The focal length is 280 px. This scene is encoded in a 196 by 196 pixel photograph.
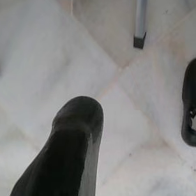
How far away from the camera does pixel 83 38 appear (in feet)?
2.029

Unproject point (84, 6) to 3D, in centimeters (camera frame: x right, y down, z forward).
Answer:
(-2.8, -19.6, 60.9)

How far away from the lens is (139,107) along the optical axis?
24.09 inches

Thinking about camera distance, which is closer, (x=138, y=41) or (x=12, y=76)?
(x=138, y=41)

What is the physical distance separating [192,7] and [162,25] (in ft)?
0.233

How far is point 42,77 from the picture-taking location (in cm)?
65.2

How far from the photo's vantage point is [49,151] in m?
0.071

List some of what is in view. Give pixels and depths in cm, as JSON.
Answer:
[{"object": "marble floor", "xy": [46, 71], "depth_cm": 64.8}]

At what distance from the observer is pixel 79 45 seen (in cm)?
62.3

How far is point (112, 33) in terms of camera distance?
0.603 metres

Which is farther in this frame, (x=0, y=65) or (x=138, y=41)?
(x=0, y=65)

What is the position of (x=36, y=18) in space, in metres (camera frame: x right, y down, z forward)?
(-0.133, -0.175, 0.636)

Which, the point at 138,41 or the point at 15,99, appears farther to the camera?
the point at 15,99

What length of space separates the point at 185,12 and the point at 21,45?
365 mm

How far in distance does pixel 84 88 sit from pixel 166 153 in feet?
0.761

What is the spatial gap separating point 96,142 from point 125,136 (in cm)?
54.1

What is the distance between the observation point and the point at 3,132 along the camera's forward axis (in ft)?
2.278

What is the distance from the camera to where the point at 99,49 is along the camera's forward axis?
2.014 ft
